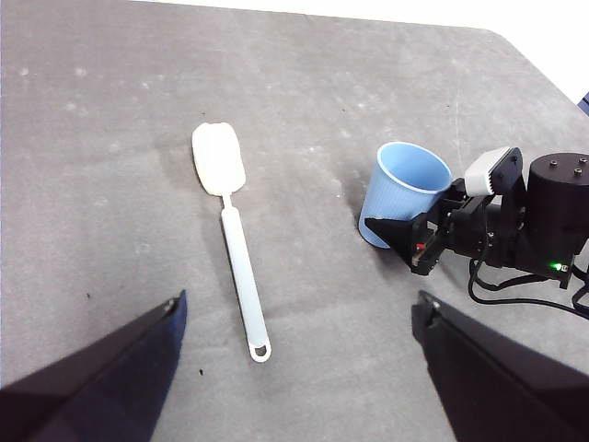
The camera depth at the brush at pixel (236,258) is 42.0 cm.
Between the spot at (457,371) and the spot at (566,180), the lens is nearest to the spot at (457,371).
Between the spot at (89,266) and the spot at (408,45), the object deeper in the scene is the spot at (408,45).
The camera's distance to the spot at (256,188) comes out to 51.5 cm.
From the viewpoint of this photo, the spot at (6,112) is 48.0 cm away.
Looking through the camera, the spot at (353,127) is about 64.7 cm away.
